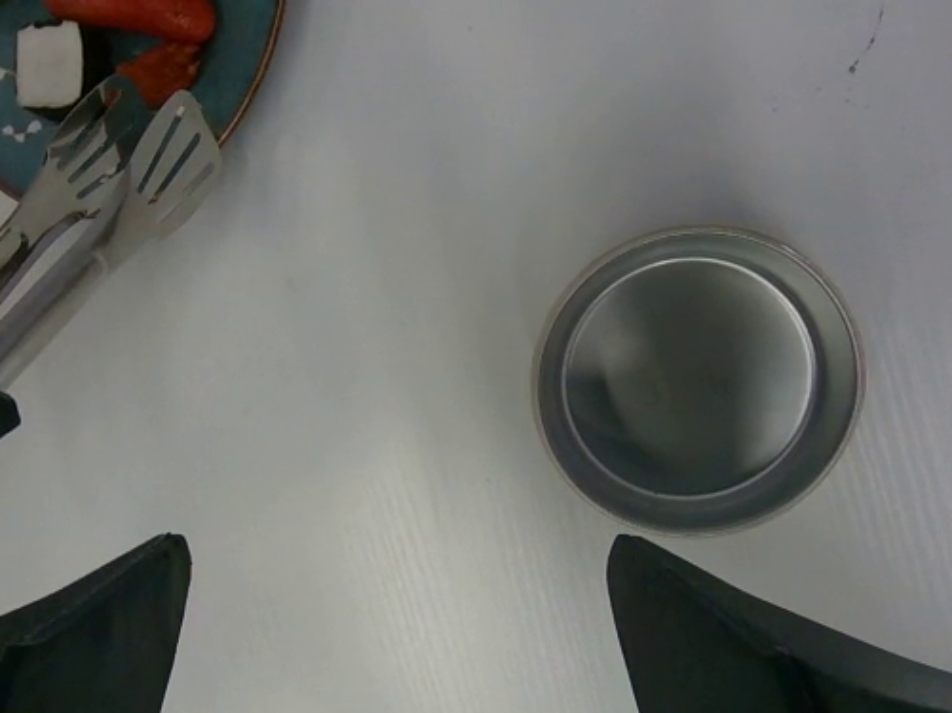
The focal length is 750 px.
Moving sideways, through which edge could the round metal container located at 698,362 leave the frame after the shorter trip: right or left? -> Right.
With the camera turning rightward, would whatever is at the centre of the current view leave the shot earlier or later than the round metal container located at 698,362? -> Earlier.
